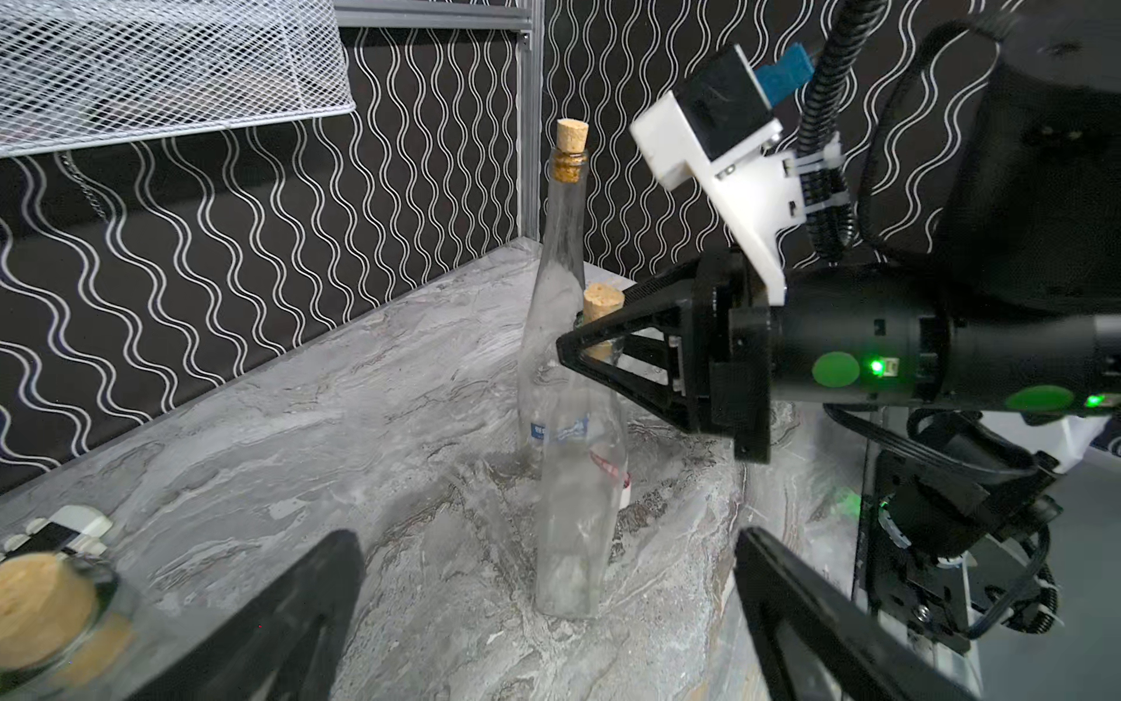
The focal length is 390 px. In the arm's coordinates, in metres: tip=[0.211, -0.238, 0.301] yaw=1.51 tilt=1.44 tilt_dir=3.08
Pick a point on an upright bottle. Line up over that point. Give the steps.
Upright bottle: at (578, 583)
Going straight down, the gripper lands: below the image
Gap right in the image ≈ 0.031 m
Gap up in the image ≈ 0.103 m
Image right, in the arm's axes = (cos(yaw), sin(yaw)) = (cos(1.51), sin(1.51)) = (0.061, 0.998)
Image up, in the arm's axes = (-sin(yaw), cos(yaw)) = (-0.998, 0.061)
Move = gap right × image right + gap up × image up = 0.031 × (0.061, 0.998) + 0.103 × (-0.998, 0.061) = (-0.101, 0.037) m
New position = tip + move = (0.211, -0.238) + (-0.101, 0.037) = (0.110, -0.201) m
Distance to move = √((-0.101)² + 0.037²) = 0.108 m
Already lined up (within 0.02 m)? 0.108 ≥ 0.02, so no
